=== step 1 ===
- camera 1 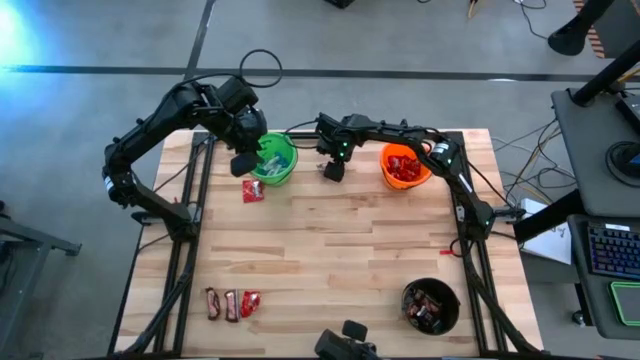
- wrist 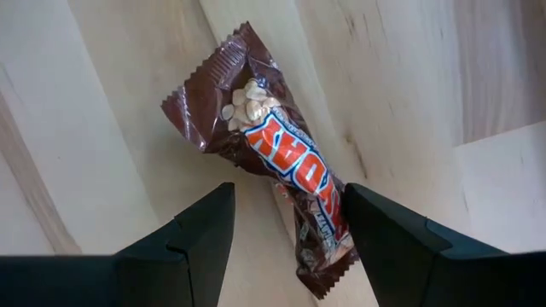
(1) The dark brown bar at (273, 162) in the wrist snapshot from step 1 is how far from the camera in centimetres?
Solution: 9.4
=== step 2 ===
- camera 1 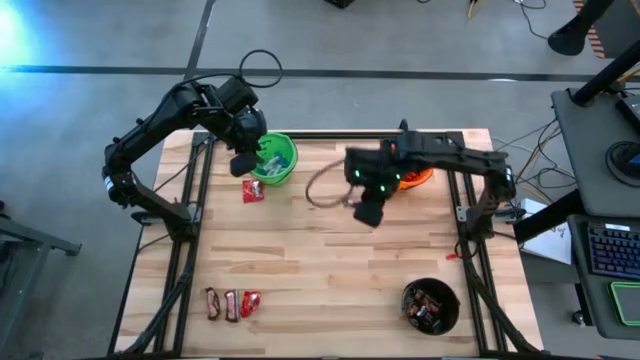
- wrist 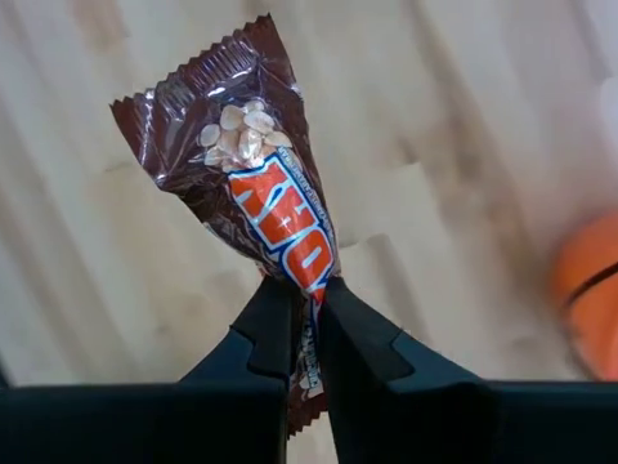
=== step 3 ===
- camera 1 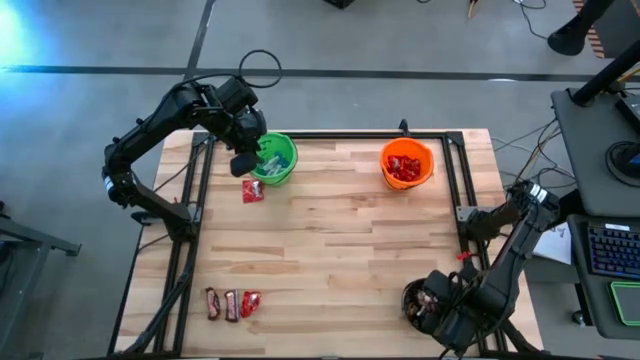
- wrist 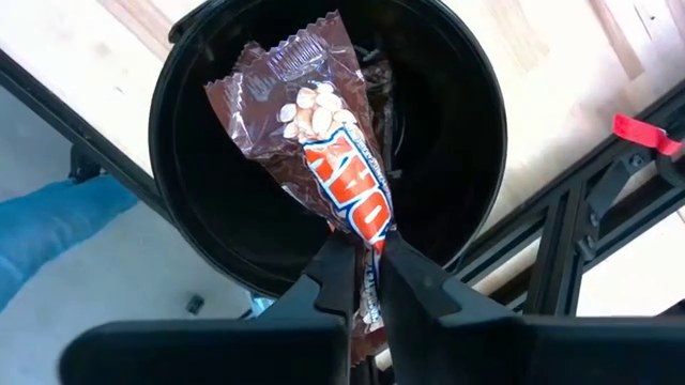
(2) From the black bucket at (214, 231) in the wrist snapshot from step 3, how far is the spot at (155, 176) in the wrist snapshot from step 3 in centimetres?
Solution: 3.8
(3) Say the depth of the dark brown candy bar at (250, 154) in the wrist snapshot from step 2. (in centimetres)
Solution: 9.4
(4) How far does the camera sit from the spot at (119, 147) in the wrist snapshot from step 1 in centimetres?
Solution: 12.3
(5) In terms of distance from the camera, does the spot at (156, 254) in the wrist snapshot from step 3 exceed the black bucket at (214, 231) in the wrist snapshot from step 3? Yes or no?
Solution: Yes.
